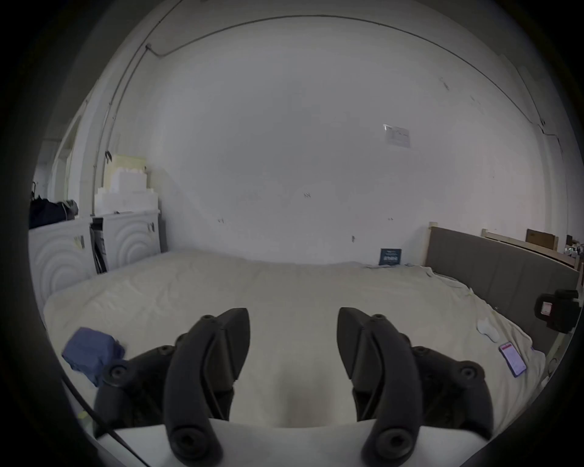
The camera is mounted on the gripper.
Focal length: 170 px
Let me check the distance from the spot at pixel (277, 304) to the spot at pixel (402, 105). [cm] Digits only. 161.2
Let me check the distance from the spot at pixel (258, 120) to the spot at pixel (177, 324). [cm] Digits only. 132.7
Let me check the distance from the spot at pixel (349, 134) to the spot at pixel (379, 250). [cm] Digits only. 85.1
Compute the depth of the spot at pixel (349, 134) in camera coordinates. [cm] Digits only. 103.9
Say the depth of the spot at pixel (177, 324). [cm] Digits only. 42.4
Which is more close to camera, the spot at pixel (402, 105) or the spot at pixel (277, 304)? spot at pixel (277, 304)
Which one is closer to the lens, the spot at pixel (258, 120) or the spot at pixel (175, 316), in this image? spot at pixel (175, 316)
